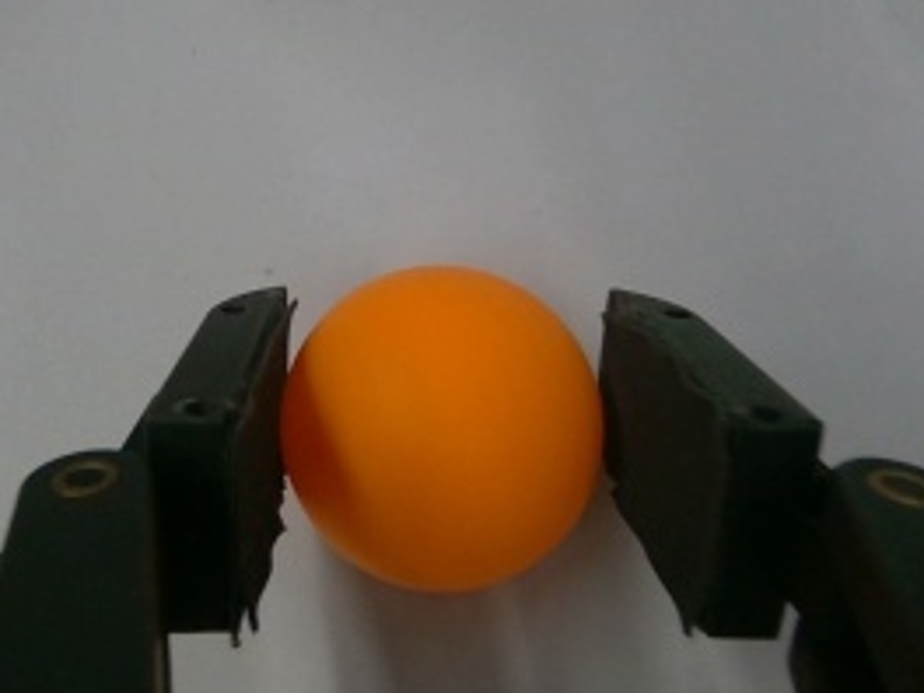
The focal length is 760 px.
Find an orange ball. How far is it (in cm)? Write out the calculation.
Position in the image: (442, 428)
Endpoints: (441, 267), (441, 589)
Size in pixels = 589 - 267 = 322 px
Physical size ~ 3.6 cm
Depth = focal length * physical size / size in pixels = 760 * 3.6 / 322 = 8.5 cm
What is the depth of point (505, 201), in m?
0.133
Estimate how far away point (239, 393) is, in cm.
7.4
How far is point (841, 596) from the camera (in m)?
0.062
